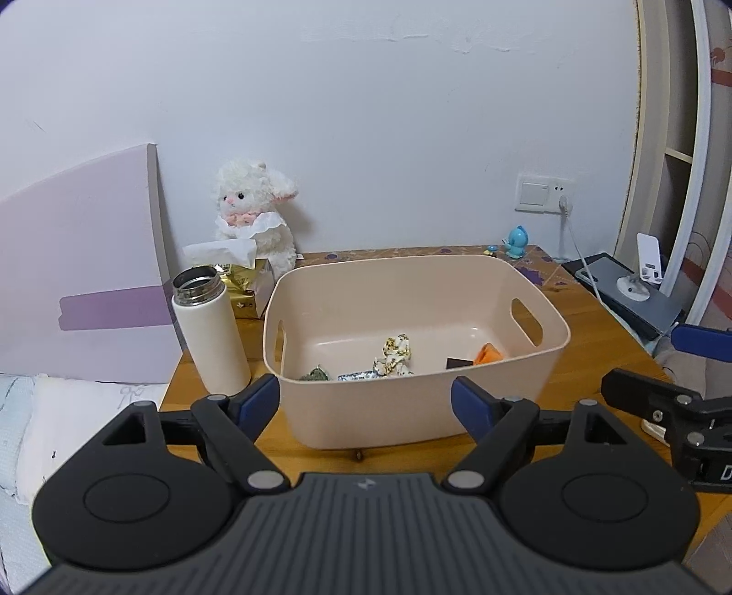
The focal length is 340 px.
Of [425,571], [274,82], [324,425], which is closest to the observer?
[425,571]

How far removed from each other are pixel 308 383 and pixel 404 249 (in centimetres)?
53.2

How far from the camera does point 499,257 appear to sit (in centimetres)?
70.2

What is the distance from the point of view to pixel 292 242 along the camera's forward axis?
66.7 cm

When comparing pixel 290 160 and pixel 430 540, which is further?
pixel 290 160

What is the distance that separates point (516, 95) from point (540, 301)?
1.672 ft

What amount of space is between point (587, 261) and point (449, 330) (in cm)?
55.6

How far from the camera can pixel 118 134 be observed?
0.522m

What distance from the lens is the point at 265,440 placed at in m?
0.335

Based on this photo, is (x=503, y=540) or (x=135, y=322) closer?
(x=503, y=540)

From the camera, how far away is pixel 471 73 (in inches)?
21.95

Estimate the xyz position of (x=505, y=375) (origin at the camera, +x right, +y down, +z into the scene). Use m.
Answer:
(0.120, 0.066, 0.275)

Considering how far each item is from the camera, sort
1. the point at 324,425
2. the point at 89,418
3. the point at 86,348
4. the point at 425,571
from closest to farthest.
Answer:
the point at 425,571
the point at 324,425
the point at 89,418
the point at 86,348

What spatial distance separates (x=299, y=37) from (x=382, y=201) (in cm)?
38.4

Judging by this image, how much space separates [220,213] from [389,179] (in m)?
0.338

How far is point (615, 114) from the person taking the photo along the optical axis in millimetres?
604

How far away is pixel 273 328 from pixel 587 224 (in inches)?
33.11

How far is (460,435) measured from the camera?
0.334 metres

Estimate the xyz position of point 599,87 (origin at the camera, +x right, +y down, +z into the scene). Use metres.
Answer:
(0.566, -0.517, 0.567)

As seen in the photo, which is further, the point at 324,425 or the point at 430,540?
the point at 324,425

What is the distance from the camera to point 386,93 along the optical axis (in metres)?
0.572

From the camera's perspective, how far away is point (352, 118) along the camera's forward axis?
593mm

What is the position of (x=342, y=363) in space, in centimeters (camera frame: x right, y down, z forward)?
(-3.2, 8.3, 43.7)
